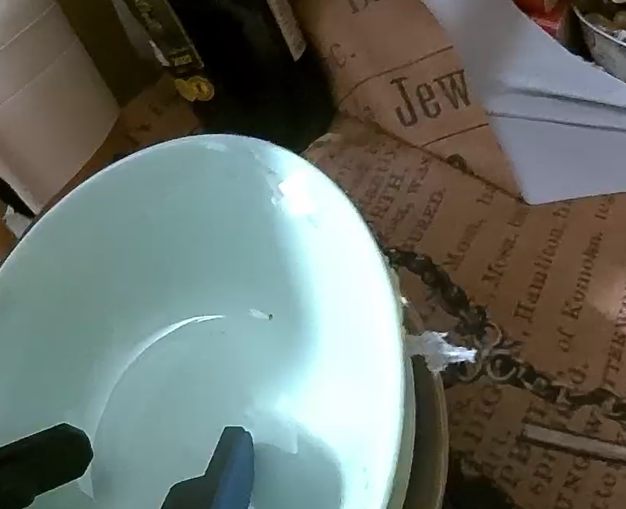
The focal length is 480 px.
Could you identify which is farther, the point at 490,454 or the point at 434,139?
the point at 434,139

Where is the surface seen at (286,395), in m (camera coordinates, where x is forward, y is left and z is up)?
(0.122, 0.007, -0.037)

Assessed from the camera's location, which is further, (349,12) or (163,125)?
(163,125)

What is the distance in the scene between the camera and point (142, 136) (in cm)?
26.6

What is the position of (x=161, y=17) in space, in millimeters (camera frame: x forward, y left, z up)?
(189, 67, 108)

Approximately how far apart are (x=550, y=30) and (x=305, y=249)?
0.197 meters

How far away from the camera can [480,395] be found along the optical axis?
140mm

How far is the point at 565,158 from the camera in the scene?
0.189 m

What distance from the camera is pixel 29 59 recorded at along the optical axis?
7.56 inches

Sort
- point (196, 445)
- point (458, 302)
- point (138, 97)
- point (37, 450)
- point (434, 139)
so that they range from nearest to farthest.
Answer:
point (37, 450) → point (196, 445) → point (458, 302) → point (434, 139) → point (138, 97)

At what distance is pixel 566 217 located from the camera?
0.174m

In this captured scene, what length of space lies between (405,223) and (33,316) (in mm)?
144

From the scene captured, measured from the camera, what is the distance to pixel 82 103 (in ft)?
0.745

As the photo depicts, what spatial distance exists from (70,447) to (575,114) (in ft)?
0.795

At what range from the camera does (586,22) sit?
0.201 m

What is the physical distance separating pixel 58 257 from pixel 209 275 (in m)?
0.052

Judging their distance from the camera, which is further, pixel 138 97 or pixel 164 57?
pixel 138 97

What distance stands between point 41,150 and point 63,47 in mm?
55

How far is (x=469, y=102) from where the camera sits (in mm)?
201

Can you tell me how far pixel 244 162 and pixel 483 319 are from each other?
9.6cm

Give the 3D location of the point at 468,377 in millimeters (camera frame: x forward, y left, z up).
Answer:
(145, -50, -39)

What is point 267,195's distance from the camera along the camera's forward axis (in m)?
0.112

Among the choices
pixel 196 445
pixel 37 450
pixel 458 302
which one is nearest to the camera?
pixel 37 450
